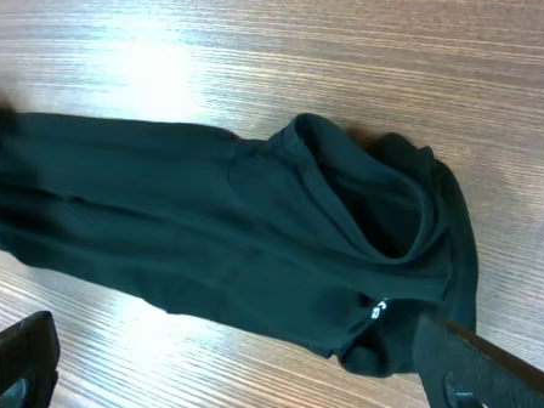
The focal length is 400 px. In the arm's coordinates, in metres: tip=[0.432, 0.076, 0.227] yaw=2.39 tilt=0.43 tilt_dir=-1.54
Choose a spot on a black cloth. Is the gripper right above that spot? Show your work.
Black cloth: at (293, 236)
Where the gripper would land: (331, 204)
Error right in the picture ≈ -0.030 m
Error up in the picture ≈ -0.029 m
Picture right, in the arm's axes = (cos(yaw), sin(yaw)) = (cos(2.39), sin(2.39)) = (-0.731, 0.683)
Picture up, in the arm's axes = (-sin(yaw), cos(yaw)) = (-0.683, -0.731)
Move = error right × picture right + error up × picture up = -0.030 × (-0.731, 0.683) + (-0.029) × (-0.683, -0.731) = (0.042, 0.001) m
Target = tip + move = (0.432, 0.076) + (0.042, 0.001) = (0.474, 0.077) m
Distance to move = √(0.042² + 0.001²) = 0.042 m
Lined up (within 0.02 m)? 0.042 ≥ 0.02, so no
